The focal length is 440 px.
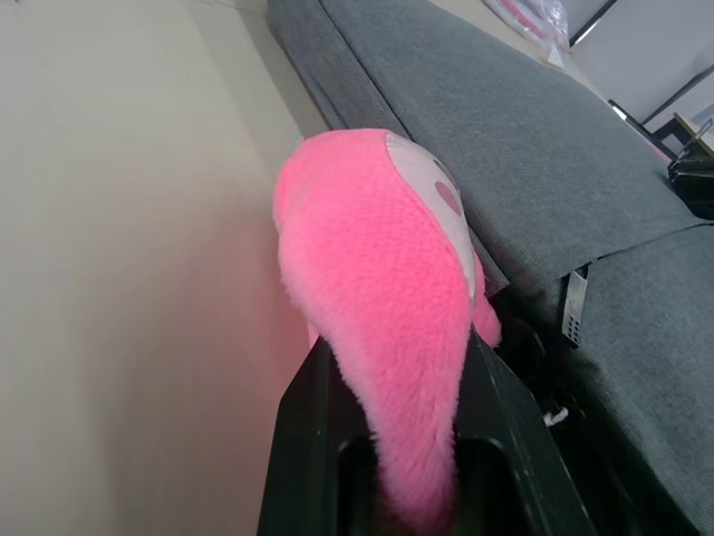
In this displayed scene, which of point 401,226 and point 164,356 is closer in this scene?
point 401,226

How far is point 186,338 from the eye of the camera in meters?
0.116

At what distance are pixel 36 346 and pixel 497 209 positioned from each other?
12.8 cm

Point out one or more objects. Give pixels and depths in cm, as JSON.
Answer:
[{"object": "pink fur", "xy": [379, 290], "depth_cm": 6.1}]

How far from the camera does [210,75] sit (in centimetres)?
19.4

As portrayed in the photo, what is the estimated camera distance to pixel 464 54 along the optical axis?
8.13 inches

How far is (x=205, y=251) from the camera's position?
13.6 cm

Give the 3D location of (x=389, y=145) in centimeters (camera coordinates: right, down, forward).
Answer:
(0.7, -2.3, 8.2)

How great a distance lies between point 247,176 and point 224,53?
8.2 centimetres

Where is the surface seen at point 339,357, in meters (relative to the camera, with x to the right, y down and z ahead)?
(-0.002, 0.013, 0.061)

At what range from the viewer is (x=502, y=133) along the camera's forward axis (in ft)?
0.559

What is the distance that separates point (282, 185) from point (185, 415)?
0.059 m

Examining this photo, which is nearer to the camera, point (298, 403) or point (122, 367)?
point (298, 403)

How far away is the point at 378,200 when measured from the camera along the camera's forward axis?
0.069 metres

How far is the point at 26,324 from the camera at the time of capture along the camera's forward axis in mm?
100

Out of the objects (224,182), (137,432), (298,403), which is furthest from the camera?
(224,182)

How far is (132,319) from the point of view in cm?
11.2

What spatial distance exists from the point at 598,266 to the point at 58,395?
0.504ft
